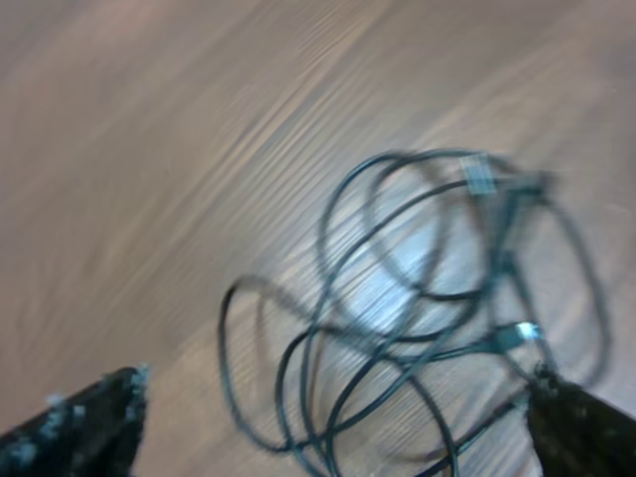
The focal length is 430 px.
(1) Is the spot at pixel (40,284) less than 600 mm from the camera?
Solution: Yes.
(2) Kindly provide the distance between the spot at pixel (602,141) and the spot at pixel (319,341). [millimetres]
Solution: 266
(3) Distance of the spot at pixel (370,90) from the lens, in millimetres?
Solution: 372
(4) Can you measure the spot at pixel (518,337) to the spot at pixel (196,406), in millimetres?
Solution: 245
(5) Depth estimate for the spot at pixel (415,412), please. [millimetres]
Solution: 299
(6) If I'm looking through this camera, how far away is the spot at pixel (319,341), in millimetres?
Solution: 326
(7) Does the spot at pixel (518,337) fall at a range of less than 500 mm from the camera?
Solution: Yes.
